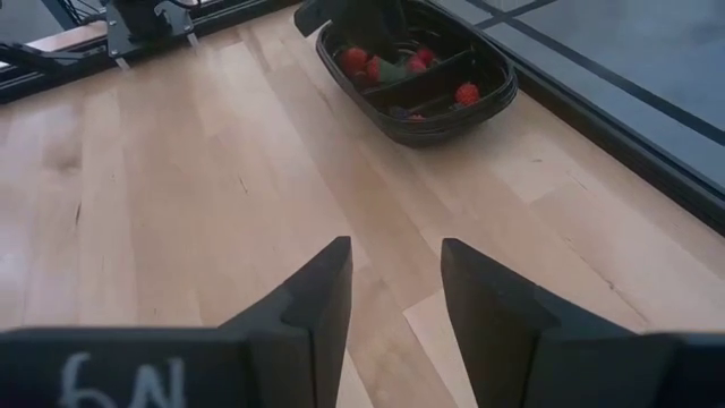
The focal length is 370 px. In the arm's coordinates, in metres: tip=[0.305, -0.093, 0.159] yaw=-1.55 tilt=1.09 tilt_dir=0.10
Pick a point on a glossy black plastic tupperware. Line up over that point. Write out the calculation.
Glossy black plastic tupperware: at (471, 62)
Where the gripper would land: (414, 404)
Error right in the image ≈ 0.091 m
Error up in the image ≈ 0.323 m
Image right, in the arm's axes = (cos(yaw), sin(yaw)) = (cos(-1.55), sin(-1.55)) = (0.021, -1.000)
Image up, in the arm's axes = (-sin(yaw), cos(yaw)) = (1.000, 0.021)
Move = error right · image right + error up · image up = 0.091 · (0.021, -1.000) + 0.323 · (1.000, 0.021) = (0.325, -0.084) m
Goal = tip + move = (0.305, -0.093) + (0.325, -0.084) = (0.630, -0.177) m
Distance to move = √(0.325² + (-0.084)²) = 0.336 m
Lined up before the move (within 0.02 m)? 0.336 ≥ 0.02, so no
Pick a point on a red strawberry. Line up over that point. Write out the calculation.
Red strawberry: at (469, 88)
Where the gripper would land: (414, 404)
Error right in the image ≈ 0.082 m
Error up in the image ≈ 0.287 m
Image right, in the arm's axes = (cos(yaw), sin(yaw)) = (cos(-1.55), sin(-1.55)) = (0.021, -1.000)
Image up, in the arm's axes = (-sin(yaw), cos(yaw)) = (1.000, 0.021)
Move = error right · image right + error up · image up = 0.082 · (0.021, -1.000) + 0.287 · (1.000, 0.021) = (0.289, -0.076) m
Goal = tip + move = (0.305, -0.093) + (0.289, -0.076) = (0.594, -0.169) m
Distance to move = √(0.289² + (-0.076)²) = 0.299 m
Lined up before the move (within 0.02 m)? 0.299 ≥ 0.02, so no
